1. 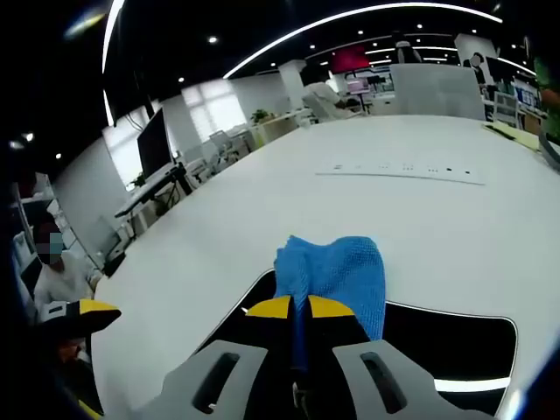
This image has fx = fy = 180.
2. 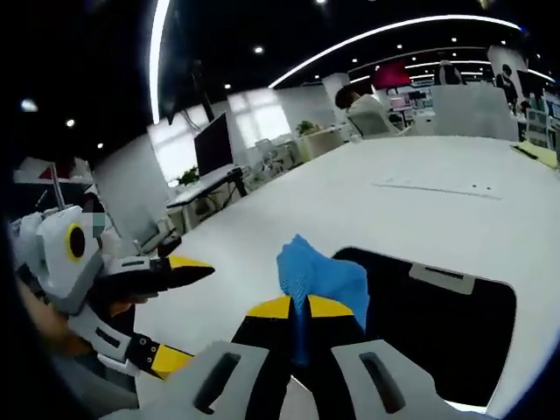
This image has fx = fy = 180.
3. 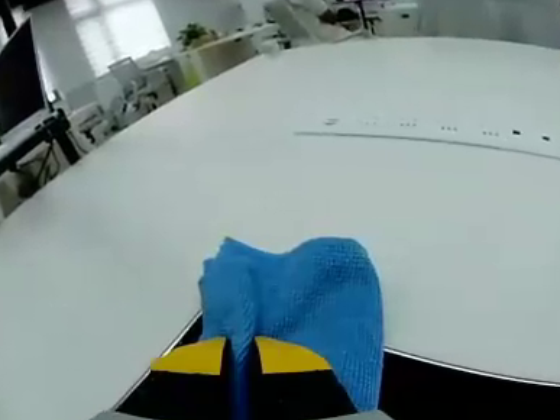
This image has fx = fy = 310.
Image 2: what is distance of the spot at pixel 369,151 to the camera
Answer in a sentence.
The spot at pixel 369,151 sits about 65.7 cm away.
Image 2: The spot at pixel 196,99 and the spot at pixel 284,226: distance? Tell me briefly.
Close to 470.1 cm.
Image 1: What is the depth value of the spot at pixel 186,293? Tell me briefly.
Estimated at 18.4 cm.
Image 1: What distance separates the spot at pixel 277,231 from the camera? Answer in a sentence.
That's 22.9 cm.
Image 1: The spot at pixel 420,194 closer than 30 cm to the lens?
yes
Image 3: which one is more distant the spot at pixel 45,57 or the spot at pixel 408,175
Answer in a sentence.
The spot at pixel 45,57 is farther.
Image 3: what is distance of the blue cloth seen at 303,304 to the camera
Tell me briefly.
Somewhere near 12.2 cm.
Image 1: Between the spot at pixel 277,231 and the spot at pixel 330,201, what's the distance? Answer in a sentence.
The distance is about 8.3 cm.
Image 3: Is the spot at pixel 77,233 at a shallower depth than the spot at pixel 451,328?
no
